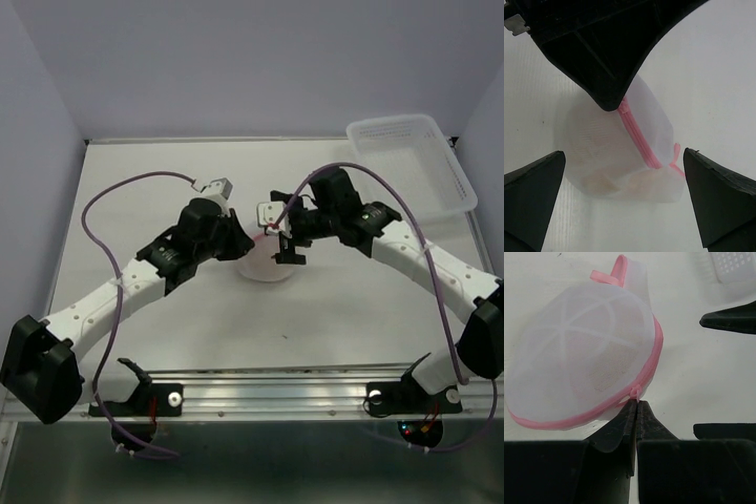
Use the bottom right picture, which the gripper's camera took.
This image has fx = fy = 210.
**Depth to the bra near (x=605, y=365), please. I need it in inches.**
6.4

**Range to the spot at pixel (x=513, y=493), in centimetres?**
3.0

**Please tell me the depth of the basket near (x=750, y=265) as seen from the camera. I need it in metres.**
0.346

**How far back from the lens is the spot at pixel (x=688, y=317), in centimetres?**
39.4

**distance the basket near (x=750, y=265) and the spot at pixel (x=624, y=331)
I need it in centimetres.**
32.2

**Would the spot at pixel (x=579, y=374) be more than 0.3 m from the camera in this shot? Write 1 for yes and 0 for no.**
0

